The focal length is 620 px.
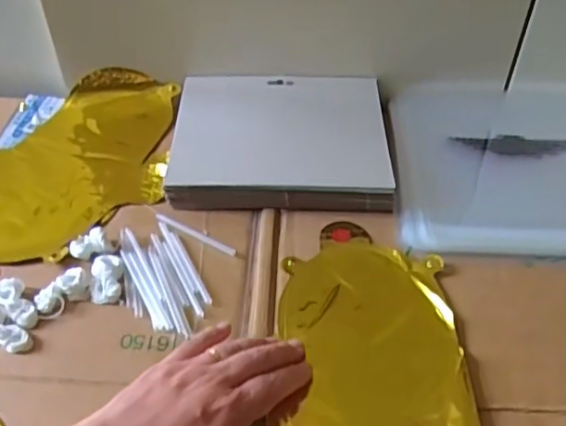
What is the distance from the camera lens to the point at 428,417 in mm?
397

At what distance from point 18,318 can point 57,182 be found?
0.159 meters

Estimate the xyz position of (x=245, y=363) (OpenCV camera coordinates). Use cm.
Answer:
(-2.3, 9.4, 38.7)

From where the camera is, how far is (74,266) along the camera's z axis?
0.481 meters

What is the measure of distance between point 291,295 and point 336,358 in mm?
62

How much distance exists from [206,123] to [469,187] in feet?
0.818

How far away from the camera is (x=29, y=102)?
65.6cm

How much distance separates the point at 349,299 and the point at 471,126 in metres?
0.253

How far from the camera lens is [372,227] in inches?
20.78

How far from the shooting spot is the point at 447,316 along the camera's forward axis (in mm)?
452

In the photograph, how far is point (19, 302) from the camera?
45.5 centimetres

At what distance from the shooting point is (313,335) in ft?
1.473

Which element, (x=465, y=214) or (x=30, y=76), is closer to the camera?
(x=465, y=214)

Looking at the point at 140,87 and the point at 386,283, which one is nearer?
the point at 386,283

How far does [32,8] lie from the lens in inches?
23.61

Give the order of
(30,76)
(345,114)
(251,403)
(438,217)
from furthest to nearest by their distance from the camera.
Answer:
(30,76)
(345,114)
(438,217)
(251,403)

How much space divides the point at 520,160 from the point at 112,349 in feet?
1.311

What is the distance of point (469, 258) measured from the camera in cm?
50.0

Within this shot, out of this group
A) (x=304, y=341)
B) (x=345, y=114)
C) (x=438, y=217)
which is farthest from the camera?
(x=345, y=114)

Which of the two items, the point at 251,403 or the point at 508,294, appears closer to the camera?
the point at 251,403

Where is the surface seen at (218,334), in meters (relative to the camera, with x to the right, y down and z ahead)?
(-0.044, 0.083, 0.425)

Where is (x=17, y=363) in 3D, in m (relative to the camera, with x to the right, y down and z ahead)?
(-0.184, 0.104, 0.428)

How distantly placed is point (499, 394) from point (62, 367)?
299 millimetres
